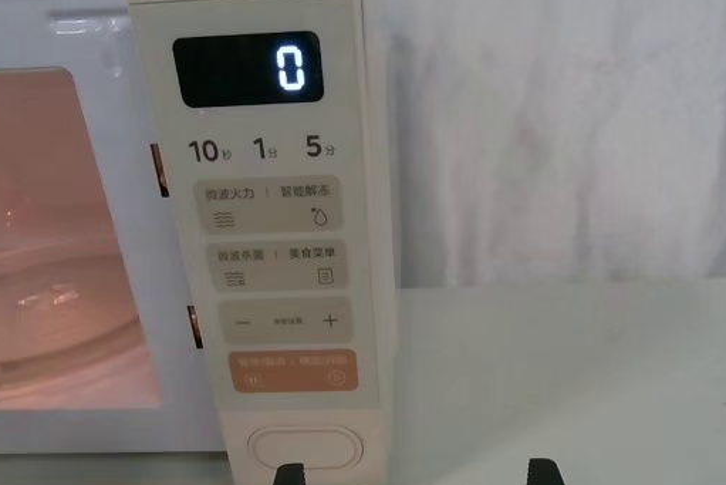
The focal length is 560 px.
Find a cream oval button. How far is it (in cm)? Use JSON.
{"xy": [316, 445], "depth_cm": 27.8}
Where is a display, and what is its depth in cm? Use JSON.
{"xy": [263, 67], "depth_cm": 19.9}
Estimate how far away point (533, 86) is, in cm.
52.0
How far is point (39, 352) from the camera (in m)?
0.353
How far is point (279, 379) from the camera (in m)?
0.259
